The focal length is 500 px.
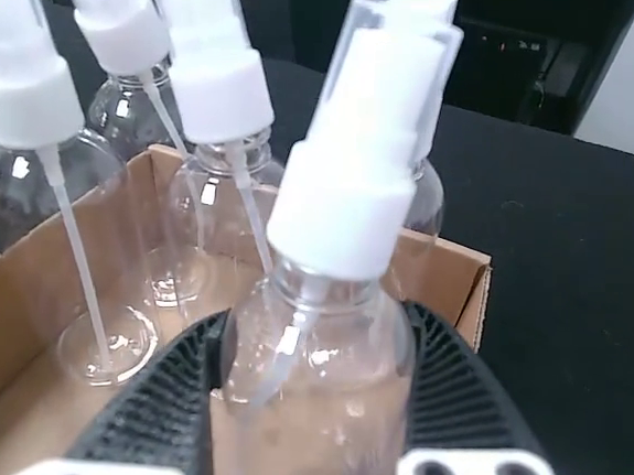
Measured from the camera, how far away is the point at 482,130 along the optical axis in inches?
12.29

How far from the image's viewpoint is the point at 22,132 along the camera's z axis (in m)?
0.110

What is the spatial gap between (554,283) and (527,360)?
4.7 cm

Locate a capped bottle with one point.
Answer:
(323, 384)

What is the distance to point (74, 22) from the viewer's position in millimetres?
381

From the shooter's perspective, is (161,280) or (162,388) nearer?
(162,388)

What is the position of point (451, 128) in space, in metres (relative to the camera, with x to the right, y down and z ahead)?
(0.084, -0.068, 0.313)

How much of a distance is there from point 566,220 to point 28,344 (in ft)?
0.822

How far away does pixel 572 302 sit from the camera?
0.225 meters

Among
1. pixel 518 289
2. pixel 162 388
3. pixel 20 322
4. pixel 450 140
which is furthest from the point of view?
pixel 450 140

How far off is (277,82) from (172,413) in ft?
0.928

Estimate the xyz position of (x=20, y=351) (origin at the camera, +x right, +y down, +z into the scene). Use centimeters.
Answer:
(-10.5, 4.0, 17.9)

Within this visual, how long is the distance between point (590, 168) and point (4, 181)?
11.43 inches

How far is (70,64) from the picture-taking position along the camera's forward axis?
0.335 meters

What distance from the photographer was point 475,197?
0.884 ft

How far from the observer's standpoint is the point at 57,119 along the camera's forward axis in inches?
4.46

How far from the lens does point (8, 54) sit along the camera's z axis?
4.00 inches

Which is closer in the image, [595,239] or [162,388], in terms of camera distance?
[162,388]
